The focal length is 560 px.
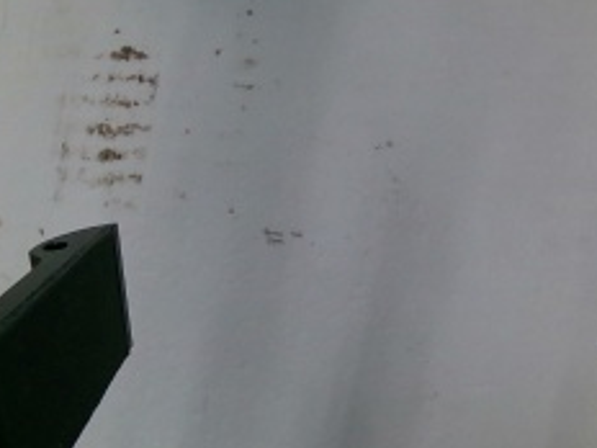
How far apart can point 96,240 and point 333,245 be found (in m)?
0.143

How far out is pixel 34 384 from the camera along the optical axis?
0.247 ft

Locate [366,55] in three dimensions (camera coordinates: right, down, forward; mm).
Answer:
(29, -70, 234)

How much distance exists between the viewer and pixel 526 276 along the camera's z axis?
0.715 ft

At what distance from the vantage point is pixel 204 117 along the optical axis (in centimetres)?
24.2

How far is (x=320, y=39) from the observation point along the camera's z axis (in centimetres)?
23.8

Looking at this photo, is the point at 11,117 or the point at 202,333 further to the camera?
the point at 11,117

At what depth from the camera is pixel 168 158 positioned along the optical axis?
0.243 m

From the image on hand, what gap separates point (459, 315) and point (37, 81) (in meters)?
0.210

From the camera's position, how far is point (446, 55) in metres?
0.230

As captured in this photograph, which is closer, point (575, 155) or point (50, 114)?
point (575, 155)

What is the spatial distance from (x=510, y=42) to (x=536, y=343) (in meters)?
0.122

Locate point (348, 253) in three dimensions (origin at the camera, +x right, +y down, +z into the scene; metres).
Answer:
(0.021, 0.012, 0.228)

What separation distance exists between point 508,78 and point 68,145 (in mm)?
190

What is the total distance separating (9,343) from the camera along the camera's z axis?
0.229 ft

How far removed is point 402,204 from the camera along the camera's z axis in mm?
227

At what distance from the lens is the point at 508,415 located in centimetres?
21.4

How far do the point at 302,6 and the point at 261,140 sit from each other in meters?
0.060

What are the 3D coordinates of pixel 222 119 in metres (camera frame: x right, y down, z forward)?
(-0.032, -0.044, 0.241)

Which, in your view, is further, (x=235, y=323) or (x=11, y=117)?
(x=11, y=117)

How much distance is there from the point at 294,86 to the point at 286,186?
4.3 cm
